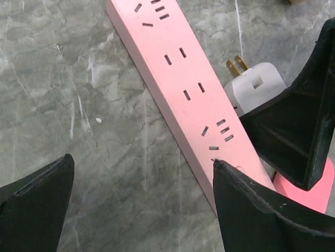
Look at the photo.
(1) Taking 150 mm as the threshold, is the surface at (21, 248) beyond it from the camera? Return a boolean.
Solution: False
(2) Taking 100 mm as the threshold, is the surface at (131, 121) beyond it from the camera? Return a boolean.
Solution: True
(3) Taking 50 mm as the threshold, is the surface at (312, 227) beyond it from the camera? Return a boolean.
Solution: True
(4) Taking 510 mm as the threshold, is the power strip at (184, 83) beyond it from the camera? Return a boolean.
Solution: False
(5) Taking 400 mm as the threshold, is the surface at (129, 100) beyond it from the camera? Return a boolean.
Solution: False
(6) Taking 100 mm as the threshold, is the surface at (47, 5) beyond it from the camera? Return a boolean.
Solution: True
